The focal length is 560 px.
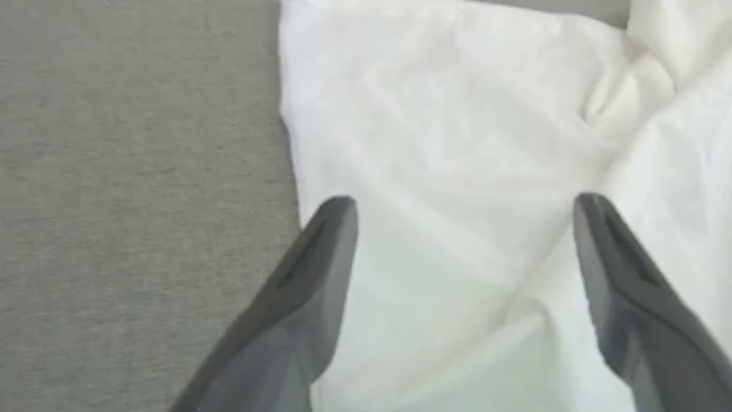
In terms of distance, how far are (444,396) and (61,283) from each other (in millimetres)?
126

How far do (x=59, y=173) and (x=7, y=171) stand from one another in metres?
0.02

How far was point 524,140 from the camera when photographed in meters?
0.22

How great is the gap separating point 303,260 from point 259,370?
24 millimetres

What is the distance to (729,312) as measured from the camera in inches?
7.28

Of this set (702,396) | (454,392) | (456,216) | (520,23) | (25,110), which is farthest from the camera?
(520,23)

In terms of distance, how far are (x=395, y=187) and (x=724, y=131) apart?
0.477ft

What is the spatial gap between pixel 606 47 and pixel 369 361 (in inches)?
7.49

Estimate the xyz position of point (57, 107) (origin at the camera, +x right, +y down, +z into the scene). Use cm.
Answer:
(-12.0, -3.9, 23.1)

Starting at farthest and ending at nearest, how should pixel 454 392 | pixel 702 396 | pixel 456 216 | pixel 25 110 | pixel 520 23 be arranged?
pixel 520 23 > pixel 25 110 > pixel 456 216 > pixel 454 392 > pixel 702 396

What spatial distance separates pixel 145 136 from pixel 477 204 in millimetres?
129

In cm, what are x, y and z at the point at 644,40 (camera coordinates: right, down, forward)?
(13.7, -8.2, 25.4)

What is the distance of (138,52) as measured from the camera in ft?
0.82

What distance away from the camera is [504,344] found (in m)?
0.17

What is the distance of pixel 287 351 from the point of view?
0.08 m

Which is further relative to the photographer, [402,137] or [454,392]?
[402,137]

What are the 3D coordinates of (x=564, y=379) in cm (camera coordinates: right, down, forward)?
(5.9, 5.2, 16.1)

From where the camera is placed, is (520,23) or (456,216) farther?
(520,23)

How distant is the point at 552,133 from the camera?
222 millimetres

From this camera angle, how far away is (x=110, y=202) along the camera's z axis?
207mm

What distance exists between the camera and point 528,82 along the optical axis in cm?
24.0

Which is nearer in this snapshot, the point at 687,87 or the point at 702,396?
the point at 702,396

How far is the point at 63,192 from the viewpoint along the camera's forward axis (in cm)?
20.8
